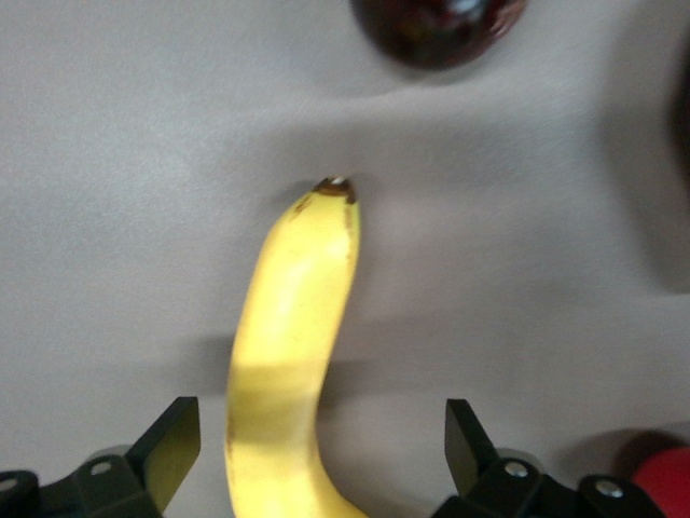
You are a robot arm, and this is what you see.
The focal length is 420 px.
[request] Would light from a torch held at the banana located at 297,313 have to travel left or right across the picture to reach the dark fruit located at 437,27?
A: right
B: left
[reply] A: right
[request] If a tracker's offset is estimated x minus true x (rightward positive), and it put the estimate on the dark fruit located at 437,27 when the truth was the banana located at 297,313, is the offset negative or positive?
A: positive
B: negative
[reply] A: positive
